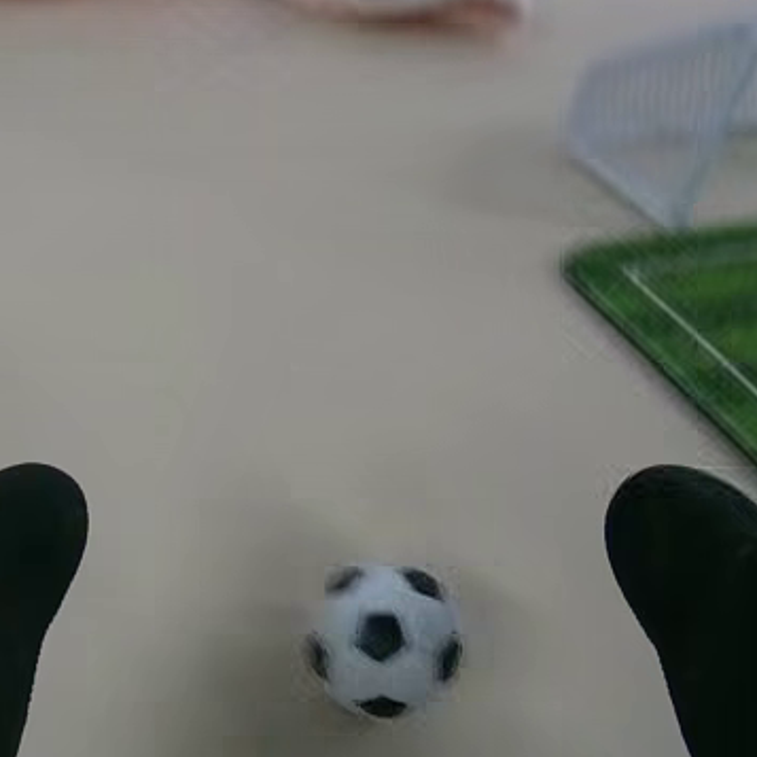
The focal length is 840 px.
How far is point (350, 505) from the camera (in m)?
0.147
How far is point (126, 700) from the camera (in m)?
0.117
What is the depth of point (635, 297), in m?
0.200
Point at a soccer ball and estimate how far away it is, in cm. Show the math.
Pixel: (382, 649)
Edges: (306, 641), (459, 641)
Size in pixels = 459 - 306 = 153 px
Actual size ≈ 2.0 cm
Depth = focal length * actual size / size in pixels = 840 * 2.0 / 153 = 11.0 cm
